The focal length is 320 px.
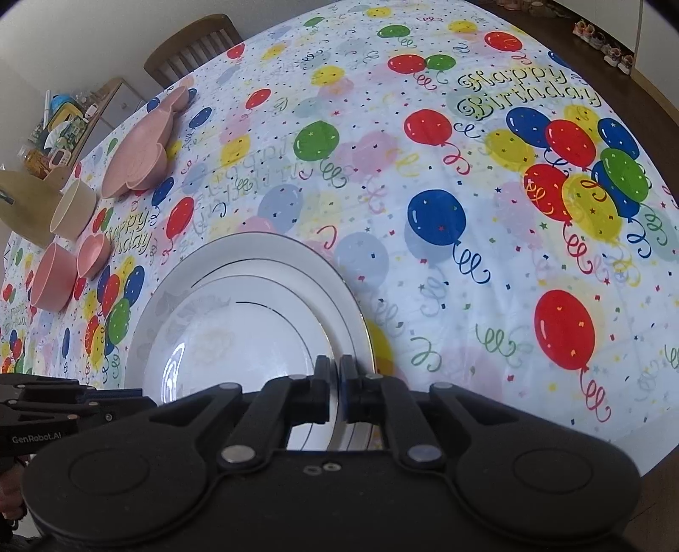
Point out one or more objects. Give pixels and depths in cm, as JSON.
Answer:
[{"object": "chair", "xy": [191, 47], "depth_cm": 87.3}]

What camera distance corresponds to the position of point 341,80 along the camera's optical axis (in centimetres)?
29.6

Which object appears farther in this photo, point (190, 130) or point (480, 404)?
point (190, 130)

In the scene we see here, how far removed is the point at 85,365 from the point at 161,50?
1.205 m

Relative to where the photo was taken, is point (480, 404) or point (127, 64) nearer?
point (480, 404)

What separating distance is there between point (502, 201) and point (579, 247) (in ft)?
0.204

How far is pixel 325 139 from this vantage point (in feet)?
0.877

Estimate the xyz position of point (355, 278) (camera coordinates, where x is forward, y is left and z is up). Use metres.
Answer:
(0.208, -0.015, 0.007)

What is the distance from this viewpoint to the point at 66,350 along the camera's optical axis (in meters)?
0.332

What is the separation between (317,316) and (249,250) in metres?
0.065

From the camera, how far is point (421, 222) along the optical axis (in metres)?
0.204

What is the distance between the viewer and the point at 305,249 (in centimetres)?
17.4

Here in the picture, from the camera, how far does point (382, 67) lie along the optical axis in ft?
0.927

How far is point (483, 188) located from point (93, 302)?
1.510ft

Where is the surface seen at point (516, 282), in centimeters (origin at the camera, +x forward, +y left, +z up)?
(16.7, -11.0, 0.4)

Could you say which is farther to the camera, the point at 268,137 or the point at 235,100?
the point at 235,100

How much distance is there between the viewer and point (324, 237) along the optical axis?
229mm

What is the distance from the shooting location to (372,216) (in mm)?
220
